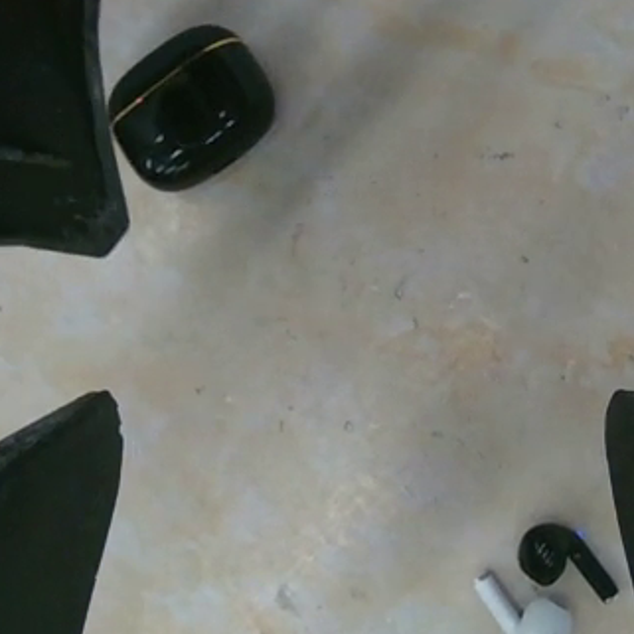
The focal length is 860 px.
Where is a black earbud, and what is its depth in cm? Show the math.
Location: (550, 544)
Opposite edges: (520, 547), (600, 567)
Size in the image = √((600 − 520)² + (567 − 547)²) = 82 px
Real size ≈ 2.5 cm
Distance = focal length × real size / size in the image = 860 × 2.5 / 82 = 26.2 cm
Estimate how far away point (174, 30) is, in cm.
29.8
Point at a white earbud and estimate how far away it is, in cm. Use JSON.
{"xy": [540, 627], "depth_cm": 24.5}
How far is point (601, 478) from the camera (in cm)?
25.6
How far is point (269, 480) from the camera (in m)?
0.28
